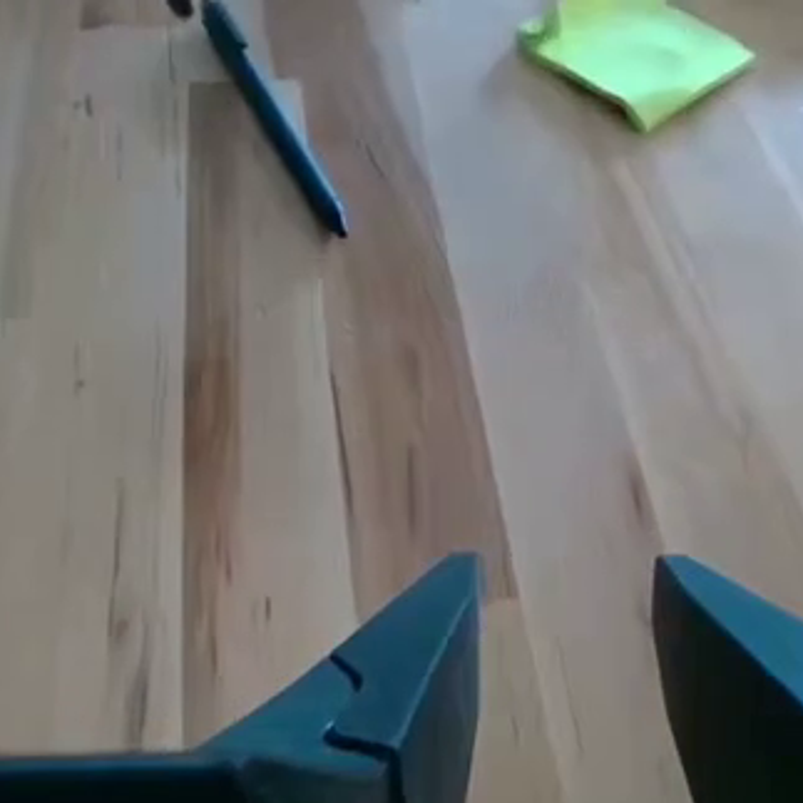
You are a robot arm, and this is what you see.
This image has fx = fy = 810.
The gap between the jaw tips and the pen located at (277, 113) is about 26.1 centimeters.
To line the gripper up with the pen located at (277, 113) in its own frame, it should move 9.6 centimeters left and 6.8 centimeters up.
